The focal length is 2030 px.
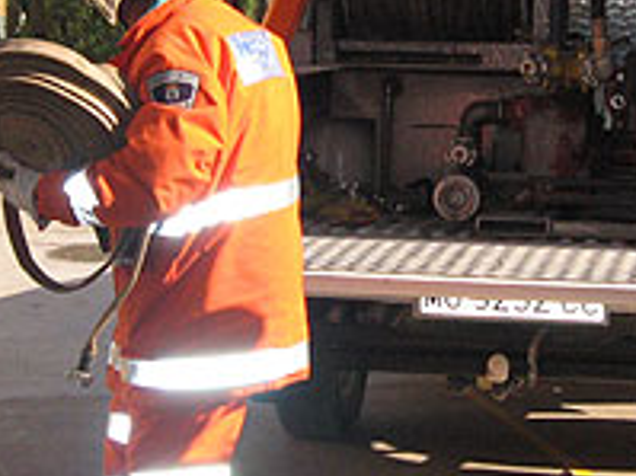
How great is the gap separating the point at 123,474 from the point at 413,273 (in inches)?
57.5

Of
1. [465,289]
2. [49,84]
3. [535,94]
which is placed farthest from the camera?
[535,94]

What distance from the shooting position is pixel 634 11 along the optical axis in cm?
832

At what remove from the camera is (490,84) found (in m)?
7.75

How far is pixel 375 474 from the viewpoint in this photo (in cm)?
710

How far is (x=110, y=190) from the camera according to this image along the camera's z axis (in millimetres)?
4883

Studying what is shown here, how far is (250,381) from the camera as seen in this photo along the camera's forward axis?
4.97 m

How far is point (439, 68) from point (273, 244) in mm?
2668

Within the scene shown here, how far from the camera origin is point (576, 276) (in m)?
6.30

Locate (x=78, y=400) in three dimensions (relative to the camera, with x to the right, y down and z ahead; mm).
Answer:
(-948, 648, 8237)

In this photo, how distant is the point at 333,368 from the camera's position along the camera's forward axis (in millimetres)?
6582

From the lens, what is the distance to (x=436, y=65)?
7.58 meters

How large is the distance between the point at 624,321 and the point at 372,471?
51.3 inches

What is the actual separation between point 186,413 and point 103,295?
19.3 ft

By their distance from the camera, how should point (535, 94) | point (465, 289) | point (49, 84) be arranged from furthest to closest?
point (535, 94) > point (465, 289) > point (49, 84)

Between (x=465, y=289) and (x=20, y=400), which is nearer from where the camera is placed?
(x=465, y=289)

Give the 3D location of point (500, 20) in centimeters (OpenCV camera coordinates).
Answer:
(67, -81, 750)

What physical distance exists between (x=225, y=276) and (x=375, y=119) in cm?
296

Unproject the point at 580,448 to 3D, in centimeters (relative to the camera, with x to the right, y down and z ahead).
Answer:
(97, 78, 748)

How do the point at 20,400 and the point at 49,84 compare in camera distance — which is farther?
the point at 20,400

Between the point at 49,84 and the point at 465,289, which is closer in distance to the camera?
the point at 49,84

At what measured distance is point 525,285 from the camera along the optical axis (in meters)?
6.16

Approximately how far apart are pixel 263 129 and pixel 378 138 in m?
2.83
